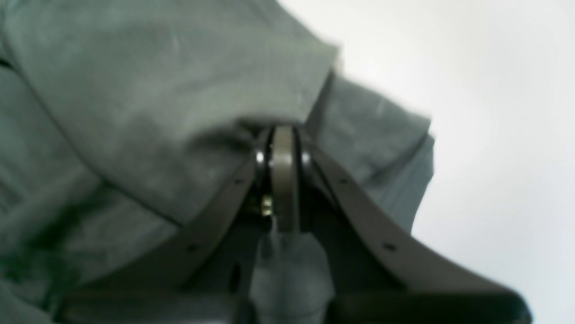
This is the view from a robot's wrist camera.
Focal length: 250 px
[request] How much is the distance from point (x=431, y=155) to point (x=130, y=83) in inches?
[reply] Just about 7.2 in.
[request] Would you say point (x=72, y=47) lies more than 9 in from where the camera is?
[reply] No
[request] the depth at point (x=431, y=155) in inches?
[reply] 6.6 in from the camera.
